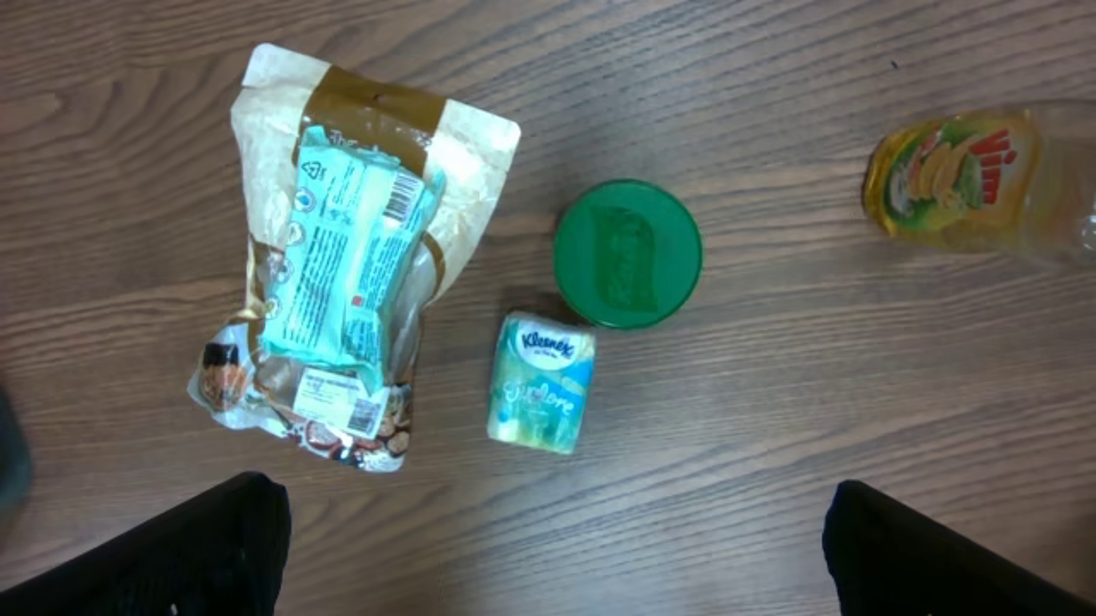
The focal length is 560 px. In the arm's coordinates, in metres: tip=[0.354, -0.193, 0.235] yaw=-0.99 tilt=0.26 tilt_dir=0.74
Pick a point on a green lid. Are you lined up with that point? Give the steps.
Green lid: pixel (629, 250)
Going straight down, the gripper lands at: (564, 284)
Offset right in the picture ≈ 0.029 m
Offset up in the picture ≈ 0.029 m
Picture right, in the arm's axes = (cos(yaw), sin(yaw)) = (cos(-0.99), sin(-0.99)) = (0.549, -0.836)
Picture up, in the arm's axes = (-sin(yaw), cos(yaw)) = (0.836, 0.549)
Move = offset right · picture right + offset up · picture up = 0.029 · (0.549, -0.836) + 0.029 · (0.836, 0.549) = (0.040, -0.008) m
Target = tip + move = (0.354, -0.193) + (0.040, -0.008) = (0.394, -0.201) m
Length of the move = √(0.040² + (-0.008)²) = 0.041 m
Lined up (within 0.02 m)? 0.041 ≥ 0.02, so no
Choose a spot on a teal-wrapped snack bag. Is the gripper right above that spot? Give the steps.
Teal-wrapped snack bag: pixel (545, 349)
Going straight down, the gripper lands at: (564, 284)
Offset right in the picture ≈ -0.010 m
Offset up in the picture ≈ -0.033 m
Picture right, in the arm's axes = (cos(yaw), sin(yaw)) = (cos(-0.99), sin(-0.99)) = (0.549, -0.836)
Picture up, in the arm's axes = (-sin(yaw), cos(yaw)) = (0.836, 0.549)
Move = offset right · picture right + offset up · picture up = -0.010 · (0.549, -0.836) + (-0.033) · (0.836, 0.549) = (-0.033, -0.010) m
Target = tip + move = (0.354, -0.193) + (-0.033, -0.010) = (0.321, -0.203) m
Length of the move = √((-0.033)² + (-0.010)²) = 0.034 m
Lined up (within 0.02 m)? 0.034 ≥ 0.02, so no
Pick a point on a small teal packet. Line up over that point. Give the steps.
Small teal packet: pixel (363, 204)
Going straight down, the gripper lands at: (564, 284)
Offset right in the picture ≈ -0.106 m
Offset up in the picture ≈ 0.046 m
Picture right, in the arm's axes = (cos(yaw), sin(yaw)) = (cos(-0.99), sin(-0.99)) = (0.549, -0.836)
Picture up, in the arm's axes = (-sin(yaw), cos(yaw)) = (0.836, 0.549)
Move = offset right · picture right + offset up · picture up = -0.106 · (0.549, -0.836) + 0.046 · (0.836, 0.549) = (-0.020, 0.114) m
Target = tip + move = (0.354, -0.193) + (-0.020, 0.114) = (0.334, -0.079) m
Length of the move = √((-0.020)² + 0.114²) = 0.116 m
Lined up before the move (within 0.02 m)? 0.116 ≥ 0.02, so no
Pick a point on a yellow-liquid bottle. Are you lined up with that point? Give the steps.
Yellow-liquid bottle: pixel (980, 185)
Going straight down, the gripper lands at: (564, 284)
Offset right in the picture ≈ 0.166 m
Offset up in the picture ≈ 0.058 m
Picture right, in the arm's axes = (cos(yaw), sin(yaw)) = (cos(-0.99), sin(-0.99)) = (0.549, -0.836)
Picture up, in the arm's axes = (-sin(yaw), cos(yaw)) = (0.836, 0.549)
Move = offset right · picture right + offset up · picture up = 0.166 · (0.549, -0.836) + 0.058 · (0.836, 0.549) = (0.140, -0.107) m
Target = tip + move = (0.354, -0.193) + (0.140, -0.107) = (0.494, -0.300) m
Length of the move = √(0.140² + (-0.107)²) = 0.176 m
Lined up (within 0.02 m)? 0.176 ≥ 0.02, so no
